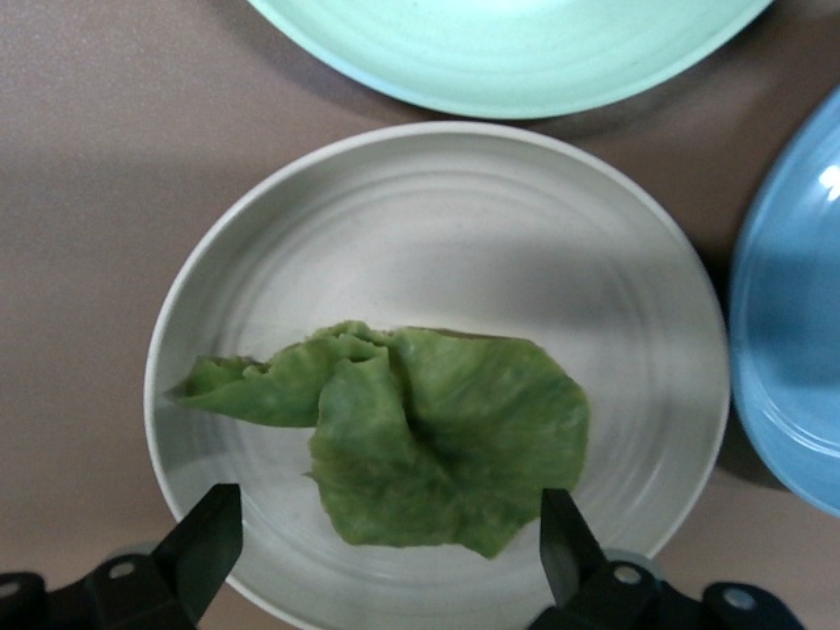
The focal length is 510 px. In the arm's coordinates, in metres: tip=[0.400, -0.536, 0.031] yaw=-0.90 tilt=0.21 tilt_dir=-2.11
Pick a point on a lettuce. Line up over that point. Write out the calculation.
Lettuce: at (433, 441)
Spot straight below the gripper: (391, 477)
Offset right in the picture ~ 0.016 m
Offset up in the picture ~ 0.012 m
Picture right, in the arm's axes = (cos(yaw), sin(yaw)) = (cos(-0.90), sin(-0.90)) = (0.622, -0.783)
Picture up, in the arm's axes = (-sin(yaw), cos(yaw)) = (0.783, 0.622)
Move = offset right * picture right + offset up * picture up = 0.016 * (0.622, -0.783) + 0.012 * (0.783, 0.622) = (0.019, -0.005) m
New position = tip + move = (0.400, -0.536) + (0.019, -0.005) = (0.419, -0.541) m
Length of the move = sqrt(0.019**2 + (-0.005)**2) = 0.01965 m
Already lined up (within 0.02 m)? 0.01965 < 0.02, so yes
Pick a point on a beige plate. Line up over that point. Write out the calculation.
Beige plate: at (433, 197)
Spot straight below the gripper: (391, 477)
Offset right in the picture ~ 0.017 m
Offset up in the picture ~ 0.097 m
Picture right, in the arm's axes = (cos(yaw), sin(yaw)) = (cos(-0.90), sin(-0.90)) = (0.622, -0.783)
Picture up, in the arm's axes = (-sin(yaw), cos(yaw)) = (0.783, 0.622)
Move = offset right * picture right + offset up * picture up = 0.017 * (0.622, -0.783) + 0.097 * (0.783, 0.622) = (0.087, 0.047) m
New position = tip + move = (0.400, -0.536) + (0.087, 0.047) = (0.487, -0.489) m
Length of the move = sqrt(0.087**2 + 0.047**2) = 0.099 m
Already lined up (within 0.02 m)? 0.099 >= 0.02, so no
